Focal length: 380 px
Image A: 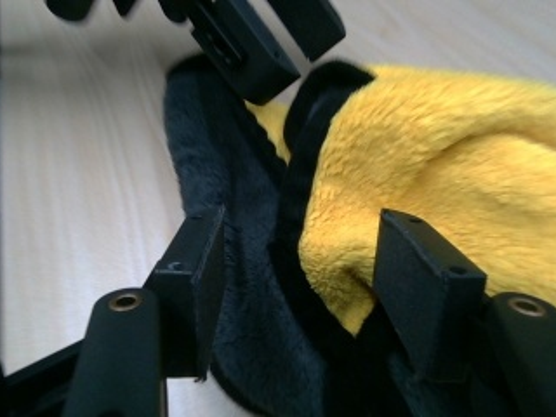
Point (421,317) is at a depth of 7.0 centimetres.
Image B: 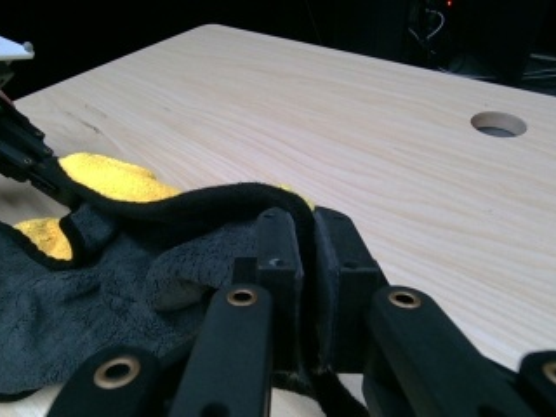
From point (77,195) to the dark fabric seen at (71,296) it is 8.6 centimetres.
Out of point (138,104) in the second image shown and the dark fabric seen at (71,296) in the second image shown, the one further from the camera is point (138,104) in the second image shown.
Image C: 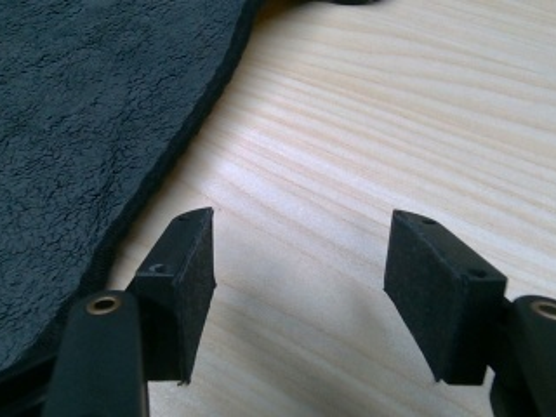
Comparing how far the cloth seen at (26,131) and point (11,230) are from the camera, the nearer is point (11,230).
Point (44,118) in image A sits 20.1 centimetres from the camera.
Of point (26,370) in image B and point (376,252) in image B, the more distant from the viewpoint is point (376,252) in image B.
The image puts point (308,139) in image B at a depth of 38.6 centimetres.
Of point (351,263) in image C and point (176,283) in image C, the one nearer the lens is point (176,283) in image C.
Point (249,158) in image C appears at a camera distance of 14.6 centimetres.
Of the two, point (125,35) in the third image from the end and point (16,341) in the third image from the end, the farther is point (125,35) in the third image from the end.
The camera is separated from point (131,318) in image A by 6.2 centimetres.
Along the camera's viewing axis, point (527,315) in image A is 5.8 centimetres out.
